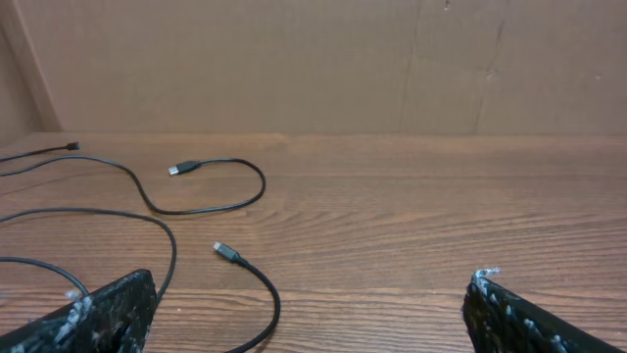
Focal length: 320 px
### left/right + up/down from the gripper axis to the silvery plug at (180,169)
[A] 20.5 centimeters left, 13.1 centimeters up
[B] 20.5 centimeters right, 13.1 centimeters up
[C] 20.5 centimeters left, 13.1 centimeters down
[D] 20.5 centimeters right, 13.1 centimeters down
[C] 20.5 centimeters left, 13.1 centimeters down

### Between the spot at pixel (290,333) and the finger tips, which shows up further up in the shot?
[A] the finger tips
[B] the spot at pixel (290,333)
[A] the finger tips

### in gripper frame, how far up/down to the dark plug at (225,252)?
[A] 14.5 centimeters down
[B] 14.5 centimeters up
[A] 14.5 centimeters down

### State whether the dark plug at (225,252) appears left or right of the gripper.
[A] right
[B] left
[B] left

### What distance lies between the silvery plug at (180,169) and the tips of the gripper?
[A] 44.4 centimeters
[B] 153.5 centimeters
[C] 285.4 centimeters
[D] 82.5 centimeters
[A] 44.4 centimeters

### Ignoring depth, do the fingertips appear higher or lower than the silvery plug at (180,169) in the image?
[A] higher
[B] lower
[B] lower

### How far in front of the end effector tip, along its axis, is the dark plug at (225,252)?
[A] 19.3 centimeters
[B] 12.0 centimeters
[A] 19.3 centimeters

